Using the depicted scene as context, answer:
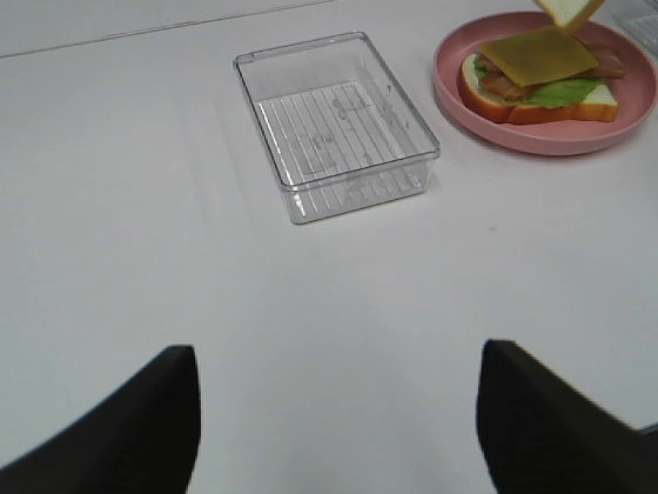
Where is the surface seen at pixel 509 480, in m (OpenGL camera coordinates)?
(0.032, -0.042, -0.105)

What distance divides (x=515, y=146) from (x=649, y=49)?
238 millimetres

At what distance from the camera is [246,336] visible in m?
0.411

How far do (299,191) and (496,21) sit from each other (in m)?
0.332

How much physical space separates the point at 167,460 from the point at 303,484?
0.876ft

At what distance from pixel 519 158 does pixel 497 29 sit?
18.3 cm

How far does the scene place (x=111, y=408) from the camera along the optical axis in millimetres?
91

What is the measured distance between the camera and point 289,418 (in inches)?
14.66

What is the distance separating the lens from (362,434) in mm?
364

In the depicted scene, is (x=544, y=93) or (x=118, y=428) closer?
(x=118, y=428)

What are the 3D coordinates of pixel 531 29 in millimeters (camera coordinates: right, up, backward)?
(216, 232, -615)

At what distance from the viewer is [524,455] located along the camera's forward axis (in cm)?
9.8

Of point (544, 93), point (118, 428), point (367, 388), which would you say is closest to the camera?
point (118, 428)

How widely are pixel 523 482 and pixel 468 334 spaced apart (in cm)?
31.6

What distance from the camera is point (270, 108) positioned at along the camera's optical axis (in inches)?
22.65

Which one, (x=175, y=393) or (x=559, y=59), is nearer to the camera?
(x=175, y=393)

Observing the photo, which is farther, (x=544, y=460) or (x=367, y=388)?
(x=367, y=388)

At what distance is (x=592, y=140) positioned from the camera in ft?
1.633

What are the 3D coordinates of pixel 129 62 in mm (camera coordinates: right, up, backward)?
(-217, 200, -633)

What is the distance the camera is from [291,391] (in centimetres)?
38.4

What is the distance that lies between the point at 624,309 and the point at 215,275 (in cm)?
30.0

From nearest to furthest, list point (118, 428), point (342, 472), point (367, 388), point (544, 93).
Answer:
point (118, 428)
point (342, 472)
point (367, 388)
point (544, 93)

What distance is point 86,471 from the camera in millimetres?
74
